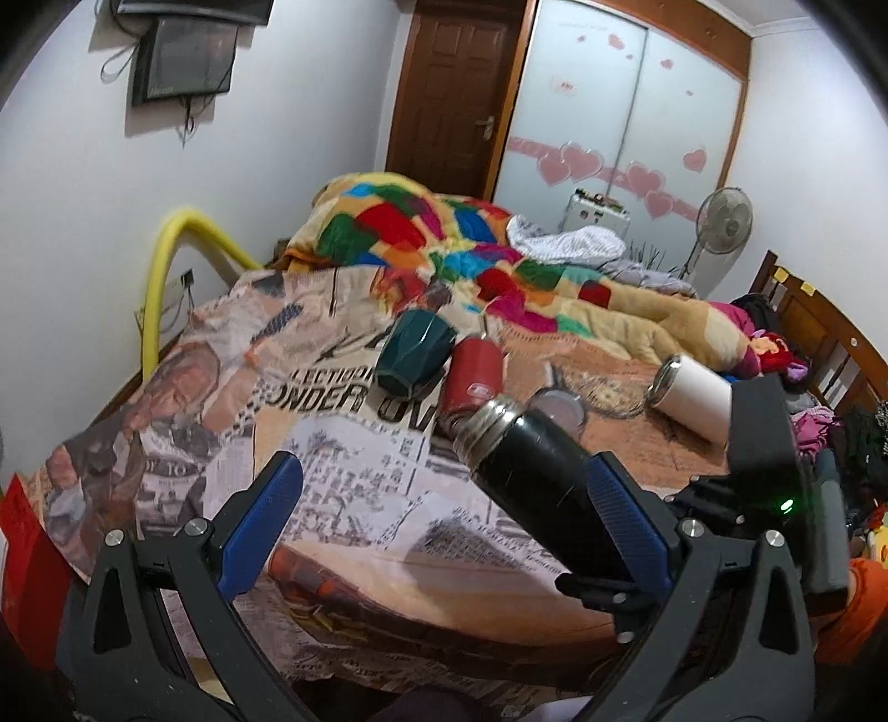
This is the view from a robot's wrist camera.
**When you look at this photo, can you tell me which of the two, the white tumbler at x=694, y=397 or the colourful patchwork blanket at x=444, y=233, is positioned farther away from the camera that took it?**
colourful patchwork blanket

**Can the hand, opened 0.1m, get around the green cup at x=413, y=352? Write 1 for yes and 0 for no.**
1

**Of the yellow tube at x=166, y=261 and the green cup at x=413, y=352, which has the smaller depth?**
green cup

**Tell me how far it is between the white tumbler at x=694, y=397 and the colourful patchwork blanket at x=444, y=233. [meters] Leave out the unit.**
0.787

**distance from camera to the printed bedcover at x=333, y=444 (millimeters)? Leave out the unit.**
310

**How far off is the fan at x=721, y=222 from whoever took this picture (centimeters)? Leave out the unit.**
126.3

